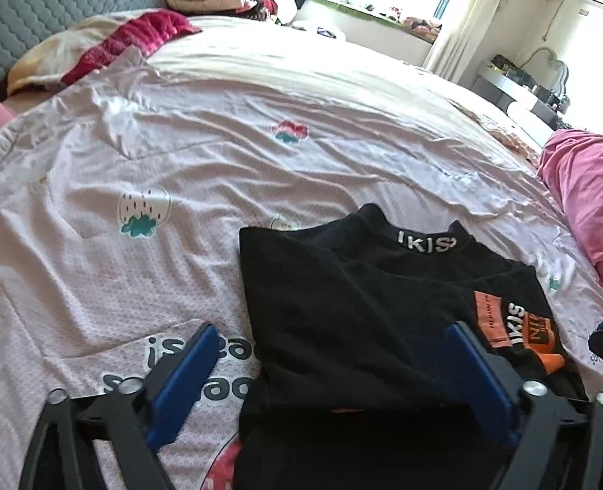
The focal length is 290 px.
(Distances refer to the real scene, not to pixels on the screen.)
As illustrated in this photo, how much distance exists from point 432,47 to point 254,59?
2409mm

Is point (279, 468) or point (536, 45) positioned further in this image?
point (536, 45)

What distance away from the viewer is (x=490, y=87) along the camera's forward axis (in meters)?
2.29

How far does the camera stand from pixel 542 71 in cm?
180.3

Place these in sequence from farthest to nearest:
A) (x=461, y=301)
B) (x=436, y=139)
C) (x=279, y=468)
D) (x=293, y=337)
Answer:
1. (x=436, y=139)
2. (x=461, y=301)
3. (x=293, y=337)
4. (x=279, y=468)

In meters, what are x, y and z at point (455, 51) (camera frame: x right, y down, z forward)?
(1.405, -1.867, 2.059)

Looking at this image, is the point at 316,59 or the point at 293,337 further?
the point at 316,59

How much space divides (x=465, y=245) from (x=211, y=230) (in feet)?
1.00

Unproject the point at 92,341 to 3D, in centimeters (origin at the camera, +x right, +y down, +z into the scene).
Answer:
(-15.9, 7.1, 17.1)

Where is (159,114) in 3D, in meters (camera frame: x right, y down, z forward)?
(-0.221, -0.196, 0.379)

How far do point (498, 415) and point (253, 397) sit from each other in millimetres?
148

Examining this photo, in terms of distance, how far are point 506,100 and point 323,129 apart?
2.86 m

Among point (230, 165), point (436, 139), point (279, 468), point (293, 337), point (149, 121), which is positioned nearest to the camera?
point (279, 468)

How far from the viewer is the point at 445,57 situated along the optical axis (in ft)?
6.96

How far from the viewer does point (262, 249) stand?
0.799 feet

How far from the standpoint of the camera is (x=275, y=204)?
318 mm

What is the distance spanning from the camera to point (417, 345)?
21.6 cm

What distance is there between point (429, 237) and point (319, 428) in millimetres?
253

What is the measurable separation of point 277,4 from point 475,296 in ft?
7.50

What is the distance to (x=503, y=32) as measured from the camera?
73.79 inches

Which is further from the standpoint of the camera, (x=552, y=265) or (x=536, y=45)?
(x=536, y=45)

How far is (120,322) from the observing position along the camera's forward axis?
191mm

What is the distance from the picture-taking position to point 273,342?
191mm
